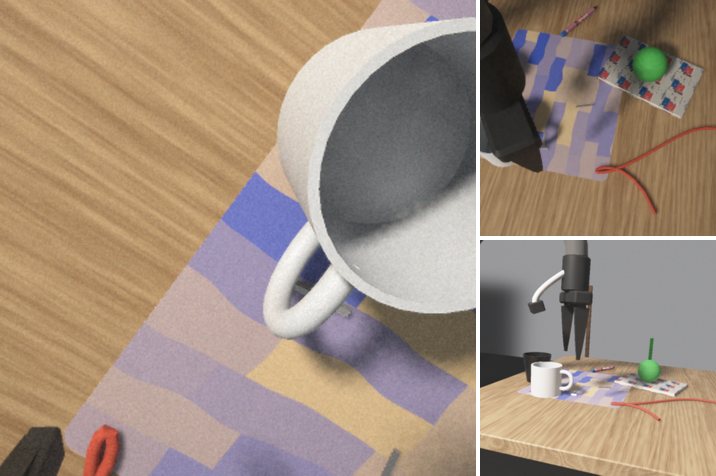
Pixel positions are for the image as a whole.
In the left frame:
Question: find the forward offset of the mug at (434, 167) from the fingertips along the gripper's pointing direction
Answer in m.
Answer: ~0.109 m

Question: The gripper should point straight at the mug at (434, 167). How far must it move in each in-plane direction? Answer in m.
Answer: 0.068 m right / 0.038 m up

